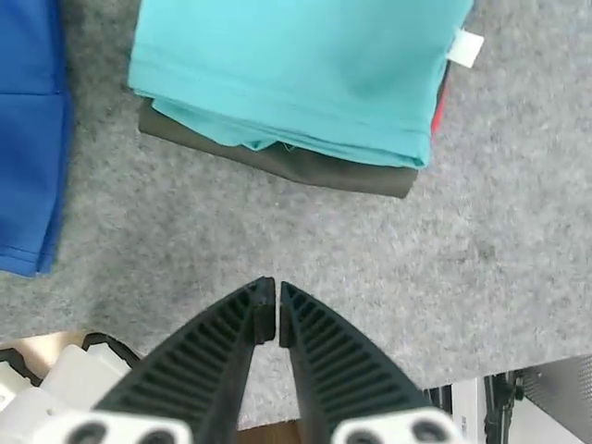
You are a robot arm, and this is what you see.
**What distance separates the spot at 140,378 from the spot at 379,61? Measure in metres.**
About 0.165 meters.

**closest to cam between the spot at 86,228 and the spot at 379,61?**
The spot at 379,61.

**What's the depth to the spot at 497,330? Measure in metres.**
About 0.315 meters.

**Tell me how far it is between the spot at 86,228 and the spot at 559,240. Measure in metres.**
About 0.319 meters.

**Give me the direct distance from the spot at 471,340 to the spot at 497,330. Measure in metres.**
About 0.021 meters.

